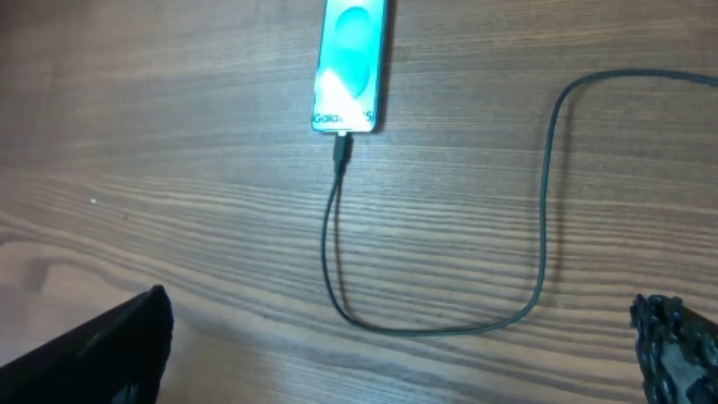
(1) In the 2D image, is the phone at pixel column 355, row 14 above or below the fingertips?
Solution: above
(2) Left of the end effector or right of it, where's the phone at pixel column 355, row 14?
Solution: left
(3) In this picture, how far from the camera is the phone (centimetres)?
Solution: 45.4 cm
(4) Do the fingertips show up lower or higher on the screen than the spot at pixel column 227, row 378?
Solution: higher
